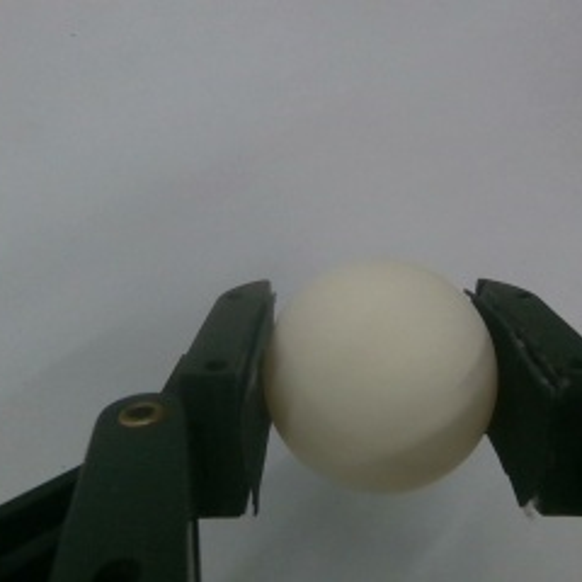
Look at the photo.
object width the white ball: 3.5 centimeters
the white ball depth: 6.9 centimeters
